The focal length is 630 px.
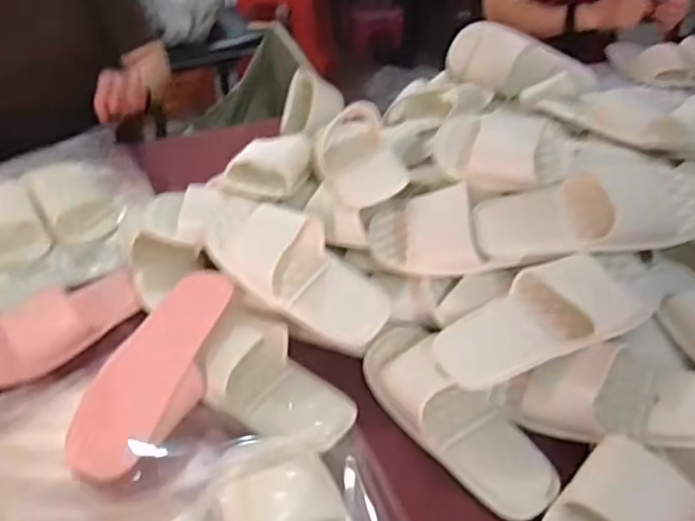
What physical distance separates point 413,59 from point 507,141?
7.264 ft

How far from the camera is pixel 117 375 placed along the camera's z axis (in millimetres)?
619

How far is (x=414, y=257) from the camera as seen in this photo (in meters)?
0.72

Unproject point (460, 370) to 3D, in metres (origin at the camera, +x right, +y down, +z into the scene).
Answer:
(0.107, 0.104, 0.599)

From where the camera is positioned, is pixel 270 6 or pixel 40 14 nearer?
pixel 40 14

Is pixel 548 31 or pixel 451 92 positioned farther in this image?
pixel 548 31

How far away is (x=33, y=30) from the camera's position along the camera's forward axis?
1073 mm

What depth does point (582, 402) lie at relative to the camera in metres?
0.56

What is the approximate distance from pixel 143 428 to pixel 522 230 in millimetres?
433

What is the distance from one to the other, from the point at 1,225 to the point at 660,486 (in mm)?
780

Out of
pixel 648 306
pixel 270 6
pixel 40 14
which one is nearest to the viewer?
pixel 648 306

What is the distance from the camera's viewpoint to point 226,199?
0.74 meters

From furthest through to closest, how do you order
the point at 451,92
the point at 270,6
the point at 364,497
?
the point at 270,6 > the point at 451,92 > the point at 364,497

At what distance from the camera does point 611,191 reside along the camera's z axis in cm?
61.9

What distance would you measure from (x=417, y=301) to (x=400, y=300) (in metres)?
0.02

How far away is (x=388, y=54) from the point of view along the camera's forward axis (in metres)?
2.71

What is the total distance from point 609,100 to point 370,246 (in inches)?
14.38

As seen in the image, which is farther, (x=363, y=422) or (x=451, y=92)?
(x=451, y=92)

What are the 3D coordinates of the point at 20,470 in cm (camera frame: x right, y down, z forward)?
(-29.1, 18.8, 56.3)

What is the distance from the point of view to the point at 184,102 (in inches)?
95.19

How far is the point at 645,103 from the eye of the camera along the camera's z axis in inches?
30.33

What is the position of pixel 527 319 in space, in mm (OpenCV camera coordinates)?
(175, 57, 613)

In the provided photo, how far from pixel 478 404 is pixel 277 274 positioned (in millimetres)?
247
